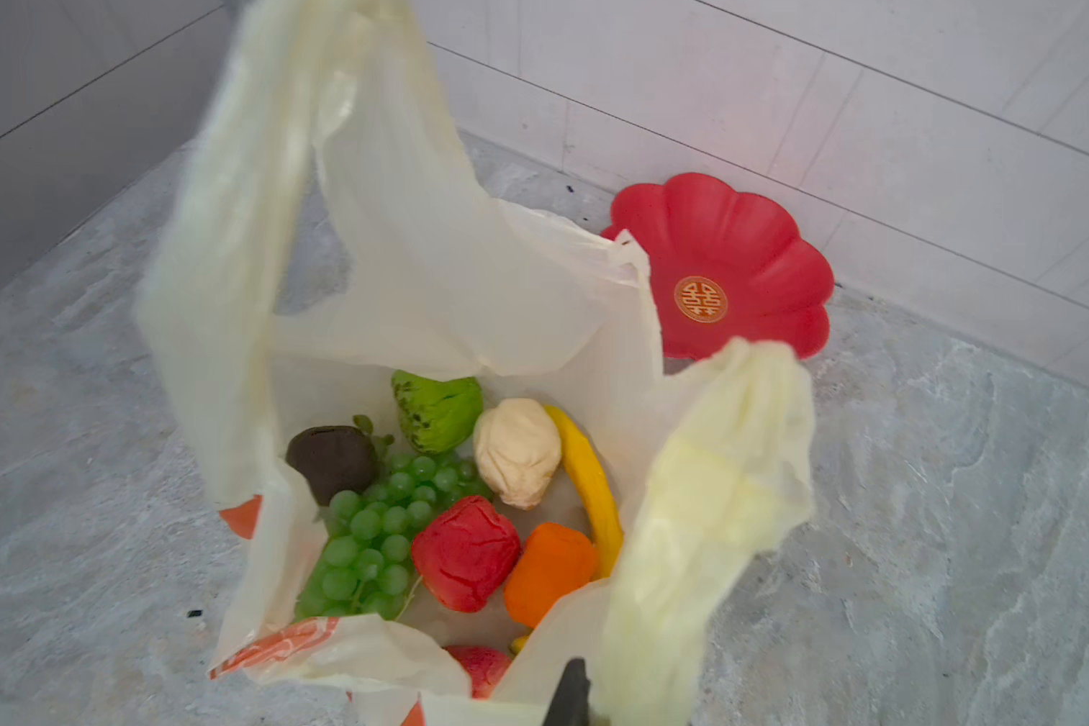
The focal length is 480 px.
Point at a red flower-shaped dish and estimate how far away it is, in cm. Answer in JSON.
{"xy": [736, 258], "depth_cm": 55.9}
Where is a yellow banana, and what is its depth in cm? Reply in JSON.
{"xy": [589, 481], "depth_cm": 39.8}
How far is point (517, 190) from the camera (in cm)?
56.9
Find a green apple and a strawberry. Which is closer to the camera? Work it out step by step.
Green apple: at (437, 410), depth ≈ 36.5 cm
Strawberry: at (486, 665), depth ≈ 32.7 cm
Compare the depths: 32.7 < 36.5
Answer: strawberry
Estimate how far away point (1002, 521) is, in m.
0.475
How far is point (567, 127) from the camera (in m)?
0.566
